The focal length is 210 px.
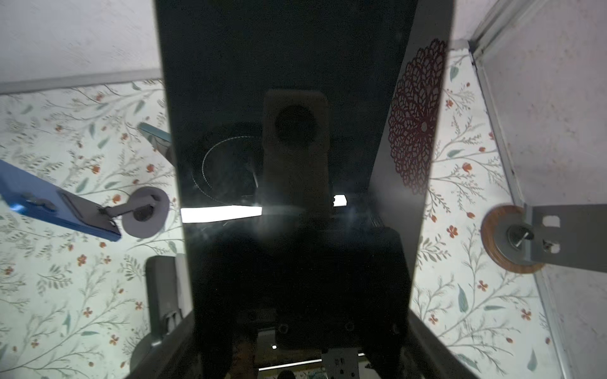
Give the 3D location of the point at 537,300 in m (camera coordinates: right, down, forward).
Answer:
(0.336, 0.157, 0.303)

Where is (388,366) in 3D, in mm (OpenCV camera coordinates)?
(32, 63, 78)

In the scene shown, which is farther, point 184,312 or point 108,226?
point 108,226

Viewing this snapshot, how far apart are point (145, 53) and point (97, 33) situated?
0.072 meters

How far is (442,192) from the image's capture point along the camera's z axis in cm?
34.5

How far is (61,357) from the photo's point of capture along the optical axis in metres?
0.322

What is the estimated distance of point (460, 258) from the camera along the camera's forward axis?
0.321 metres

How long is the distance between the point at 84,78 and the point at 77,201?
34.4 cm

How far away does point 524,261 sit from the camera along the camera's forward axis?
0.307 m

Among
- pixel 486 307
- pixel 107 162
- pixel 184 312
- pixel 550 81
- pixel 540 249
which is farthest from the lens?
pixel 107 162

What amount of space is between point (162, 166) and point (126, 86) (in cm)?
19.3

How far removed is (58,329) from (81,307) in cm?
4.1

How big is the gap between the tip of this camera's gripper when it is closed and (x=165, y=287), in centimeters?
15.5

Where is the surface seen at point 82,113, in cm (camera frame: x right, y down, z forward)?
(-43.6, -13.1, 42.2)

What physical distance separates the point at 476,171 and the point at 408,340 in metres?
0.380

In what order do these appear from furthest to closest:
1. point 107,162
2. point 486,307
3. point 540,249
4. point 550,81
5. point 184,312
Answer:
point 107,162 → point 550,81 → point 486,307 → point 540,249 → point 184,312

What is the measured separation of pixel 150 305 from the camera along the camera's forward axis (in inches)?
6.65

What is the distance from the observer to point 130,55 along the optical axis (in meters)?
0.433

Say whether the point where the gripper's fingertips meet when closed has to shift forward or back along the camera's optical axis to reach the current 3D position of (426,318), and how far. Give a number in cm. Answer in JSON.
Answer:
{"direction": "forward", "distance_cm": 21.1}

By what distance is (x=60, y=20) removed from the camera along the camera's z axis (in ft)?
1.191

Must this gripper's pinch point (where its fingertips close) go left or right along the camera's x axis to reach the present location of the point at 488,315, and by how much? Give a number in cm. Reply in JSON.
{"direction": "right", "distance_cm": 26.8}

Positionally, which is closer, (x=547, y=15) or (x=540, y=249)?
(x=540, y=249)

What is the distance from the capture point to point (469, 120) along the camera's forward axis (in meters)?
0.369

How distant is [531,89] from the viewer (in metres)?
0.355

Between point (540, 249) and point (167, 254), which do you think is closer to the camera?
point (540, 249)

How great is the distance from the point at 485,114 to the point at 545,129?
0.083 metres

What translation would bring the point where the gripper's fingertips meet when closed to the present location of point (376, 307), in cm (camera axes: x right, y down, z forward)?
(2.8, -0.8, -1.7)
